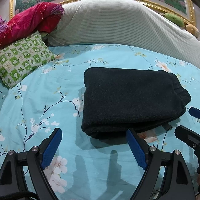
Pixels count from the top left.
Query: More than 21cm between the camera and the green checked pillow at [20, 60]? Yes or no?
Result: yes
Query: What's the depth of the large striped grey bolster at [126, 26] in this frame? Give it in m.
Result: around 0.422m
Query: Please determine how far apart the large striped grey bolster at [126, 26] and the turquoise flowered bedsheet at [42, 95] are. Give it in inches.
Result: around 22.4in
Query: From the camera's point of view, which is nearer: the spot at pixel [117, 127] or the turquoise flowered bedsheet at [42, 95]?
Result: the spot at pixel [117, 127]
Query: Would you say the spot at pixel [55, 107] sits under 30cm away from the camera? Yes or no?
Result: yes
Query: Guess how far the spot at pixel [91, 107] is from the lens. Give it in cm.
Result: around 13.5cm
